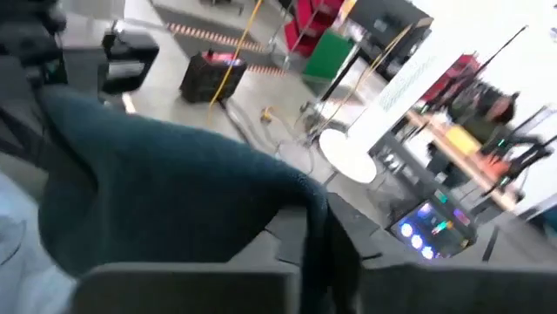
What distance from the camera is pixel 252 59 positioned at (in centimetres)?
352.9

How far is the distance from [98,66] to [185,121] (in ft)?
6.661

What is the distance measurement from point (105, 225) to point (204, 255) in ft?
0.207

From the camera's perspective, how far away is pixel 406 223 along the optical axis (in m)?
2.503

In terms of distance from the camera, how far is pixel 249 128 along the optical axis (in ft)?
8.254

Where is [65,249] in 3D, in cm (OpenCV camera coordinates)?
(-12.9, 5.4, 16.6)

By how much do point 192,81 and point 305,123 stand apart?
1382 millimetres

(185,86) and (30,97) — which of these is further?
(185,86)

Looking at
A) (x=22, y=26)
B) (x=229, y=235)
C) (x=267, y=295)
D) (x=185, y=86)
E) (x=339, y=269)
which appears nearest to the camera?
(x=267, y=295)

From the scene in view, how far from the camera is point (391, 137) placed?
290.8 centimetres

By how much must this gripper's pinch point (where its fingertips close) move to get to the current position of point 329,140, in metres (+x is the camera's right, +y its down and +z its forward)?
(0.262, -0.117, 1.534)

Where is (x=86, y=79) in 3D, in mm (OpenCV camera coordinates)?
(-125, -50, 178)

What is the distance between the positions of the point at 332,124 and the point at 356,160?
145.4 cm

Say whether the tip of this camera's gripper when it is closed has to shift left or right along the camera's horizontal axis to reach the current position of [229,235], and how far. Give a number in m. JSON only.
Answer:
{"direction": "left", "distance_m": 0.032}

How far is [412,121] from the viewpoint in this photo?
266.1 cm

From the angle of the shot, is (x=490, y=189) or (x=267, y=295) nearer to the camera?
(x=267, y=295)

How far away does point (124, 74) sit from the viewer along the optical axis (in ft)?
0.738

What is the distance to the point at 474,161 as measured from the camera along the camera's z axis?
2475mm

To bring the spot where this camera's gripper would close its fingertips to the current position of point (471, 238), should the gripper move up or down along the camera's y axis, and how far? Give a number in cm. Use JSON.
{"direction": "down", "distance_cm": 61.1}

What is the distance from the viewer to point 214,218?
0.382ft

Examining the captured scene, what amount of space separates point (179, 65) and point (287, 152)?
4.082 feet

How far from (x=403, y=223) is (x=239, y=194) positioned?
2720 mm

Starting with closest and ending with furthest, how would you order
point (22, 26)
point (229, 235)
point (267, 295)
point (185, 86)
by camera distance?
point (267, 295)
point (229, 235)
point (22, 26)
point (185, 86)

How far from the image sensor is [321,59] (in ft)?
12.200

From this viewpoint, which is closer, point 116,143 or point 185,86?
point 116,143

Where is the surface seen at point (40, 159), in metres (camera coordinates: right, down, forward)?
(-0.139, 0.001, 0.160)

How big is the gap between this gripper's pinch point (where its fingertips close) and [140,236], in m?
0.086
